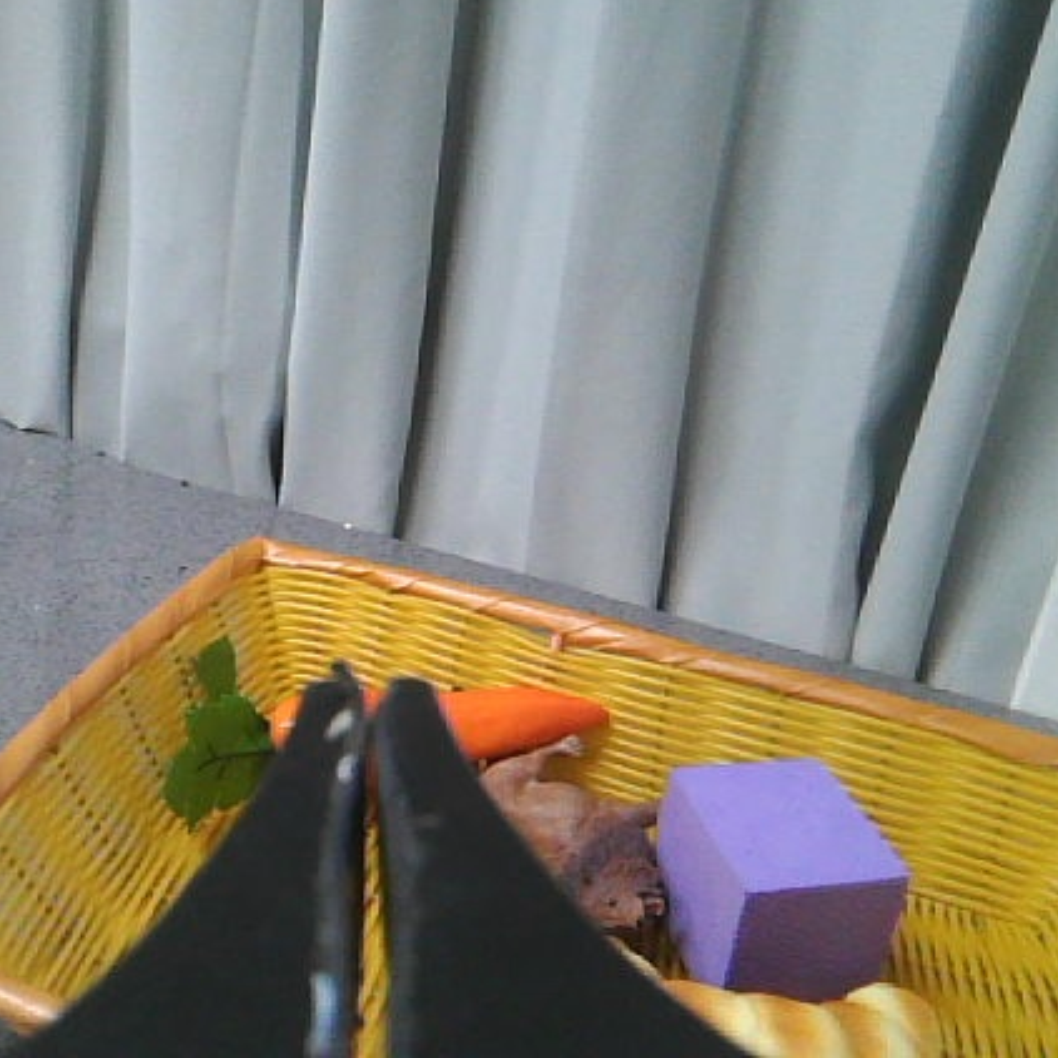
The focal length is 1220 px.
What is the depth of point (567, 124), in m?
0.637
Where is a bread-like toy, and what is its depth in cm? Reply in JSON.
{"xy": [811, 1024], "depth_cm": 36.5}
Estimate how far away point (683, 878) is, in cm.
43.1
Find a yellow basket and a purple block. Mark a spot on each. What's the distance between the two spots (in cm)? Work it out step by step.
Yellow basket: pixel (33, 808), depth ≈ 40.3 cm
Purple block: pixel (780, 868), depth ≈ 40.0 cm
Difference across the image ≈ 24.3 cm
Depth difference = 40.3 - 40.0 = 0.3 cm
Straight-line distance = √(difference across the image² + depth difference²) = √(24.3² + 0.3²) = 24.3 cm
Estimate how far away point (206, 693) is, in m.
0.505
